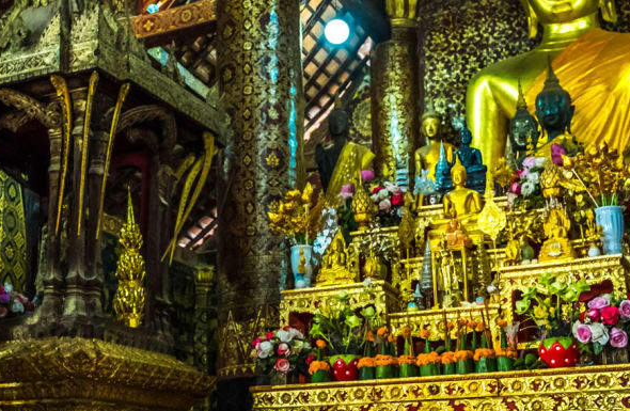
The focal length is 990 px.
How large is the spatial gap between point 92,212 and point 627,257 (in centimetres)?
276

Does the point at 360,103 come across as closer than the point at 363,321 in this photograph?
No

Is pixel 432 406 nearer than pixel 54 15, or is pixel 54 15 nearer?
pixel 432 406

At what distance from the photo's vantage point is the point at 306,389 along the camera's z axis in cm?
447

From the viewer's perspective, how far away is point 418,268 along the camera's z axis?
226 inches

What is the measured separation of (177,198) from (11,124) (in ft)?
4.40

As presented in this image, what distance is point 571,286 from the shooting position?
4.35 m

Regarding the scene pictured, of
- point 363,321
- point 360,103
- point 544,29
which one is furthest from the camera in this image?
point 360,103

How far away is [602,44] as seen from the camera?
9724 millimetres

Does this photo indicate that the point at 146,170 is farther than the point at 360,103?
No

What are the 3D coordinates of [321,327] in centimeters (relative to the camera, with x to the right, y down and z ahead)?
(3, 60, 490)

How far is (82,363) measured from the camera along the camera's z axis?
4.82 m

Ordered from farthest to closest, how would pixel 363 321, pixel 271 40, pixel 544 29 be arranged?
pixel 544 29 > pixel 271 40 > pixel 363 321

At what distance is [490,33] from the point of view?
1205 cm

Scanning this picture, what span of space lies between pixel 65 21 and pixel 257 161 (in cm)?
177

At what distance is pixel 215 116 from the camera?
251 inches

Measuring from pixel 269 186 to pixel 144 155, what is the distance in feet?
3.21

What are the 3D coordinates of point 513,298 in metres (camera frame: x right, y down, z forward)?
(0.92, 0.43, 4.59)

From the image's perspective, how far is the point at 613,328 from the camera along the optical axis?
160 inches

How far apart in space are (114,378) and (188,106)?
183 cm

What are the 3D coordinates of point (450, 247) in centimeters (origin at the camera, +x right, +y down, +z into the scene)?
(74, 23, 538)

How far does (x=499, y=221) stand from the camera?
5819 mm

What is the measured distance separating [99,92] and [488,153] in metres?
4.89
